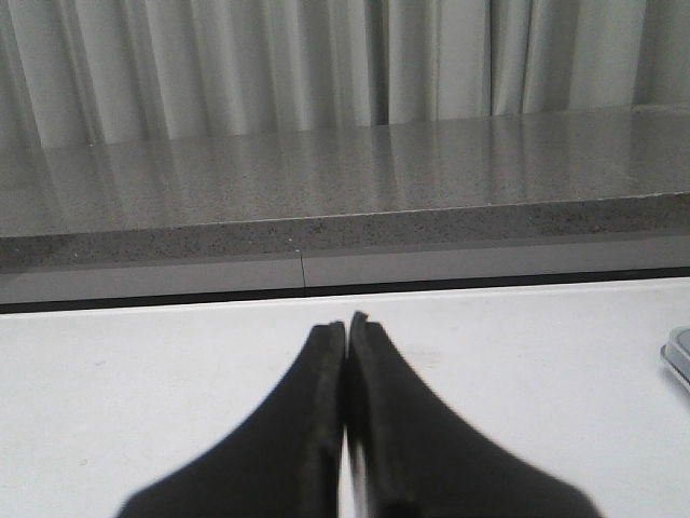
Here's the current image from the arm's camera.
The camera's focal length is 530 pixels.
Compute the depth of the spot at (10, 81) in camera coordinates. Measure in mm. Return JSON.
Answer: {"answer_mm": 1113}
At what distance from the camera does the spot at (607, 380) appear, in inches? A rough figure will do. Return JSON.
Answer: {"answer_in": 16}
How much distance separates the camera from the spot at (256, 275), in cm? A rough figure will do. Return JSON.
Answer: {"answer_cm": 59}
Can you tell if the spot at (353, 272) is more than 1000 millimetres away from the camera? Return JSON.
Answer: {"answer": false}
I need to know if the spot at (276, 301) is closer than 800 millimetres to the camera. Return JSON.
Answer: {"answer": true}
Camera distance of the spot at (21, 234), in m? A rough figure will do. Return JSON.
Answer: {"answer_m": 0.58}
